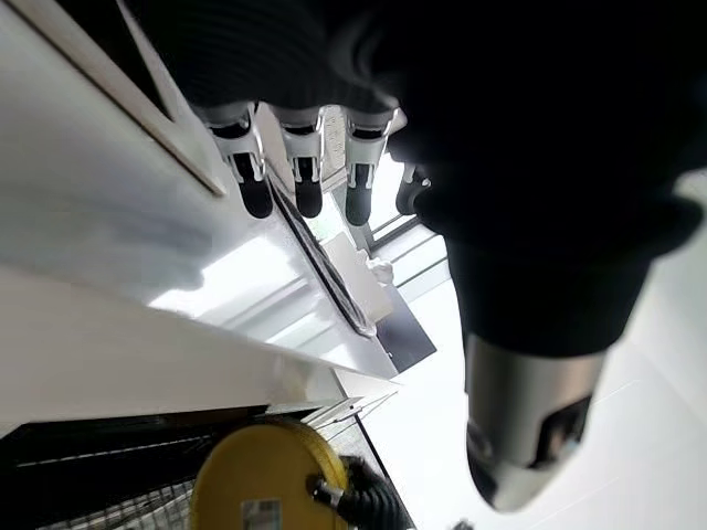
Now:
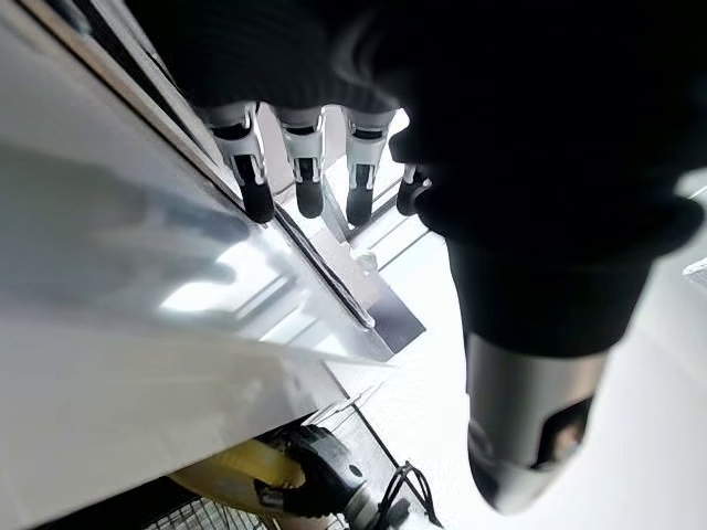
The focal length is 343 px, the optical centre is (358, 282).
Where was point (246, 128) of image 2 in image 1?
on the gripper
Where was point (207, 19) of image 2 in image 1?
on the gripper
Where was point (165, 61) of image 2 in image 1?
on the gripper
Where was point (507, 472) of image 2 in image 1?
on the gripper
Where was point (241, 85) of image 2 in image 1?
on the gripper
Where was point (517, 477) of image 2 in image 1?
on the gripper
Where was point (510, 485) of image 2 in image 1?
on the gripper
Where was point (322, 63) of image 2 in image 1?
on the gripper
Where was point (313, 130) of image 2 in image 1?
on the gripper
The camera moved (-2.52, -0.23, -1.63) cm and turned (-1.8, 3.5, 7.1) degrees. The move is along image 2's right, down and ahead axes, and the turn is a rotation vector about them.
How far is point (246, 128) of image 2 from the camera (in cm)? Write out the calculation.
In image 1: it moves with the camera, so can't triangulate
Depth ≈ 12.6 cm
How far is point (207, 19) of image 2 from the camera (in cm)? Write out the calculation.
In image 1: it moves with the camera, so can't triangulate
Depth ≈ 6.3 cm
